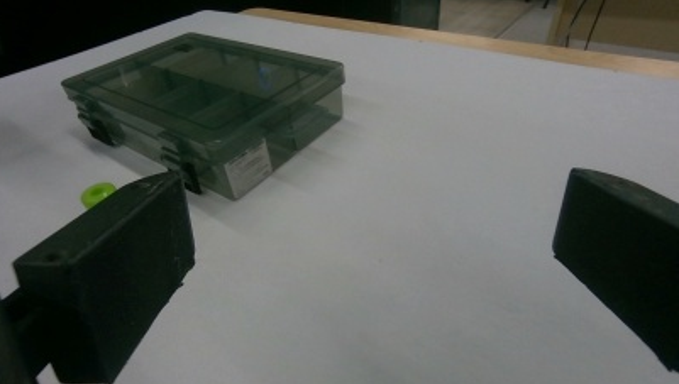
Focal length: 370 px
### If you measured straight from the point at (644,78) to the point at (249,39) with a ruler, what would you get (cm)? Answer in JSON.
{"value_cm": 44.0}

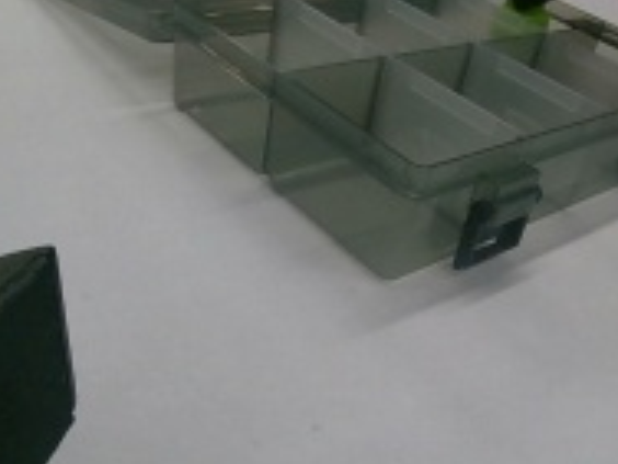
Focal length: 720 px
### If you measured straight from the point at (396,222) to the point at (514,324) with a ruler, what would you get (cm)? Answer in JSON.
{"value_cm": 4.9}

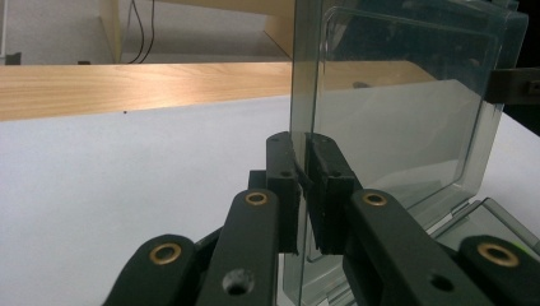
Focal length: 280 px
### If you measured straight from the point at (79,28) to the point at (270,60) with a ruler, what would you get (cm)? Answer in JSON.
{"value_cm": 112.8}

